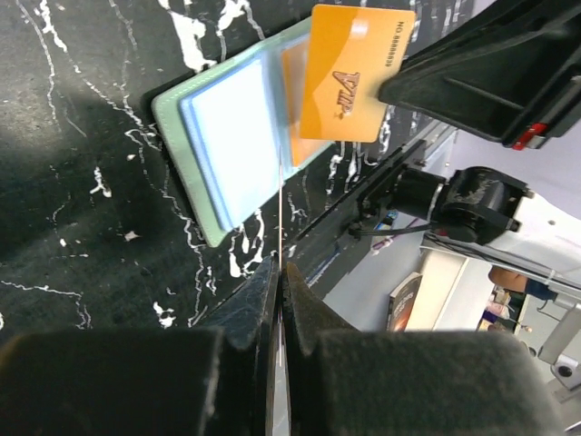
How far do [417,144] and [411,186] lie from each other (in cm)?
9.7

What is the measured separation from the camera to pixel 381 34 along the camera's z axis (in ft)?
0.612

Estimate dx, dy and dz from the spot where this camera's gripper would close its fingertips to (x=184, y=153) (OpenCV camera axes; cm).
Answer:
(-5.1, -5.5, 4.1)

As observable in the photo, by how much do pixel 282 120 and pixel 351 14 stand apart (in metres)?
0.083

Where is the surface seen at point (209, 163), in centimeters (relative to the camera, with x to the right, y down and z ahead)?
(-4.3, -3.3, 20.4)

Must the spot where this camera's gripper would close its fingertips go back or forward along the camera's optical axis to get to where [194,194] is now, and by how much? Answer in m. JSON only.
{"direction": "forward", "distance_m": 0.059}

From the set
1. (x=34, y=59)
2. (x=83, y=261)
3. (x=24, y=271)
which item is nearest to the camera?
(x=34, y=59)

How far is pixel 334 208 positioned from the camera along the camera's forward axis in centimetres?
37.9

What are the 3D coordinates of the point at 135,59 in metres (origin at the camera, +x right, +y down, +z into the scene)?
(-0.067, -0.073, 0.160)

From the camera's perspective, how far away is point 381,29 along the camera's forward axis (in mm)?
185

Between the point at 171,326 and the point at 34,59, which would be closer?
the point at 34,59

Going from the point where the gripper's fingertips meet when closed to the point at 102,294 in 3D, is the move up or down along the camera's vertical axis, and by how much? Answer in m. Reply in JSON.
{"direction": "down", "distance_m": 0.020}

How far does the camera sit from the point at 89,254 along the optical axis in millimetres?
174

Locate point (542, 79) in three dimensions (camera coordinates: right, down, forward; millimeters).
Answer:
(138, -76, 188)

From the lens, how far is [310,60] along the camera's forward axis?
0.195 meters

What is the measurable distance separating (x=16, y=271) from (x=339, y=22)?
191mm

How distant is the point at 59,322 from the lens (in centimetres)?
17.4

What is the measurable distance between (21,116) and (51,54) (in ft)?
0.087

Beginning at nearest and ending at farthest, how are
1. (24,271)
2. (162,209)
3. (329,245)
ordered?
(24,271) → (162,209) → (329,245)

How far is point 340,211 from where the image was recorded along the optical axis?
394mm

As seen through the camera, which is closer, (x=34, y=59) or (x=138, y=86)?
(x=34, y=59)

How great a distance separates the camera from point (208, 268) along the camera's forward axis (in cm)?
24.9

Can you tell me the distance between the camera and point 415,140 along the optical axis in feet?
1.685

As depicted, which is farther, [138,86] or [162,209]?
[162,209]

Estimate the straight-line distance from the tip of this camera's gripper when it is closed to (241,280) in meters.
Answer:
0.144

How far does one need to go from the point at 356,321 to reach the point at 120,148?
50.9 cm

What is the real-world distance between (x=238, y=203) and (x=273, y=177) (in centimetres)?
3.8
